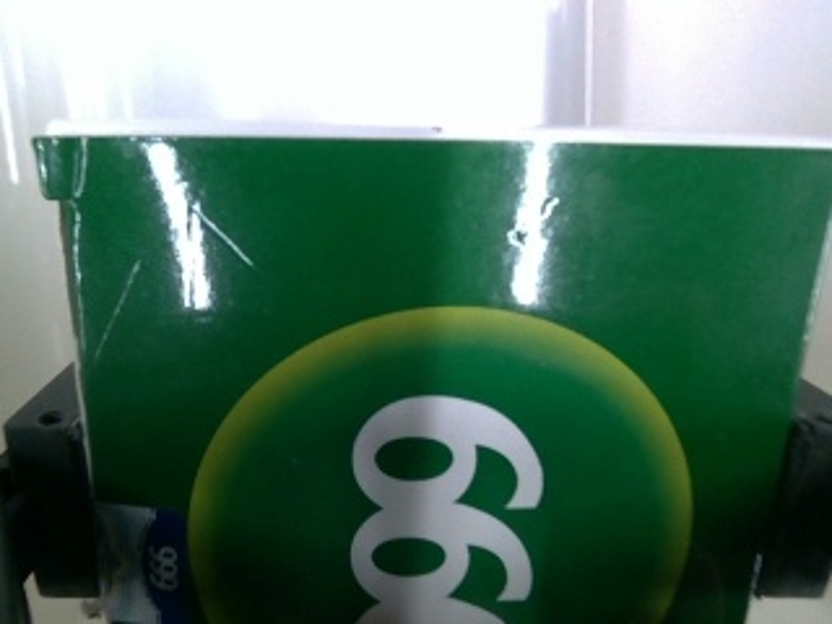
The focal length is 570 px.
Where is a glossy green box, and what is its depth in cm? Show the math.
Pixel: (440, 341)
Edges: (81, 377), (796, 377)
Apparent span = 796 − 81 = 715 px
True span ≈ 8.2 cm
Distance = focal length × true span ÷ apparent span = 570 × 8.2 ÷ 715 = 6.5 cm
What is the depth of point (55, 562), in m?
0.074
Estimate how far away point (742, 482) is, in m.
0.068
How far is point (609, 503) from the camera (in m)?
0.067
